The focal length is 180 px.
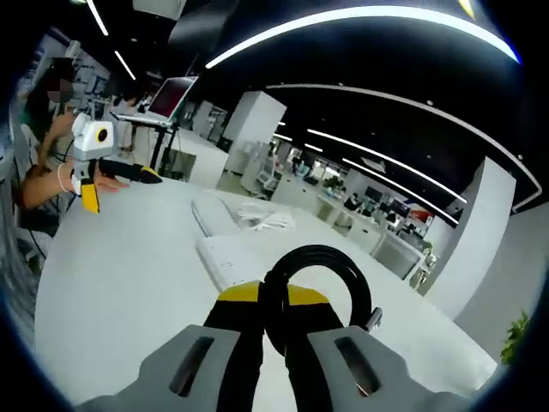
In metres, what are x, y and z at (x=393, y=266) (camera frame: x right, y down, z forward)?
(1.027, 0.512, 1.242)

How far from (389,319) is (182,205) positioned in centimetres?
70.7

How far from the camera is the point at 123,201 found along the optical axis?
0.34 m

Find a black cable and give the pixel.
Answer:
[318,267]

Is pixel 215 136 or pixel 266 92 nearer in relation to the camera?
pixel 266 92

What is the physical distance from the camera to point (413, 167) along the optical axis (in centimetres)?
355.9

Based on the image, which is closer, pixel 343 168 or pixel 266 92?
pixel 266 92

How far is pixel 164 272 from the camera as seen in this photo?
9.82 inches

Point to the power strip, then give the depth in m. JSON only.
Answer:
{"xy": [224, 257], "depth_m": 0.323}

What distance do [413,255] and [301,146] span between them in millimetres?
5185

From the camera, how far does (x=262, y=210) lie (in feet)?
2.06

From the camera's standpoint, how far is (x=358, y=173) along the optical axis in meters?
5.27

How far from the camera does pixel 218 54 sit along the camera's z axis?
3011 millimetres

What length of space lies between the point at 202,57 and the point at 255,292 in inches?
211.56

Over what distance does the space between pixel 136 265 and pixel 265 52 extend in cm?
388.5

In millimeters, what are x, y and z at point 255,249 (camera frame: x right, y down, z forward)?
(-46, 112, 467)

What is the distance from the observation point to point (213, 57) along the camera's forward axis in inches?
125.60

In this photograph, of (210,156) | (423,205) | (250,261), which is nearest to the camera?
(250,261)

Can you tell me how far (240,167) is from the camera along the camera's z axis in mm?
5028
